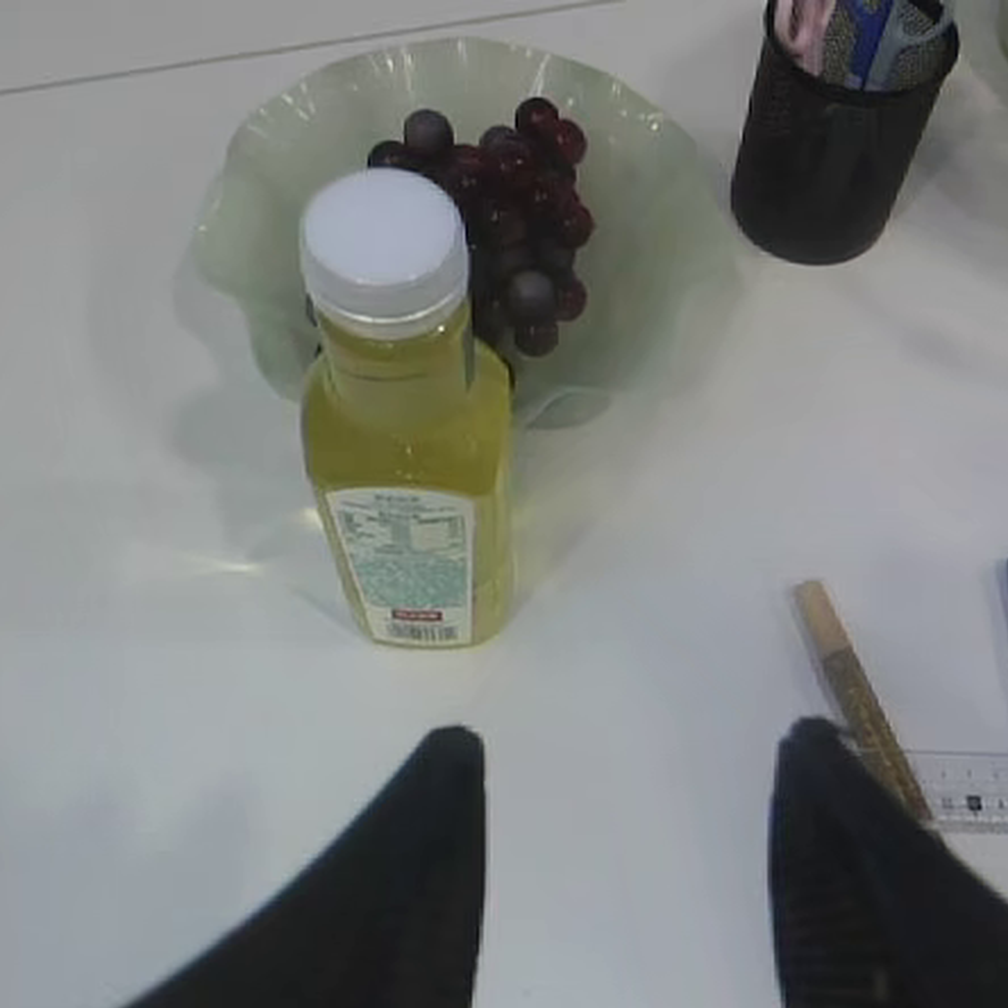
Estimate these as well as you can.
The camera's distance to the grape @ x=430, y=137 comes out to 426mm.
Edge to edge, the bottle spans 59mm.
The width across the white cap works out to 39mm.
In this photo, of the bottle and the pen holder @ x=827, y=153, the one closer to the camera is the bottle.
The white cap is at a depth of 268mm.
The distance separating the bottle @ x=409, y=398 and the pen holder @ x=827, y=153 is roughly 271mm.
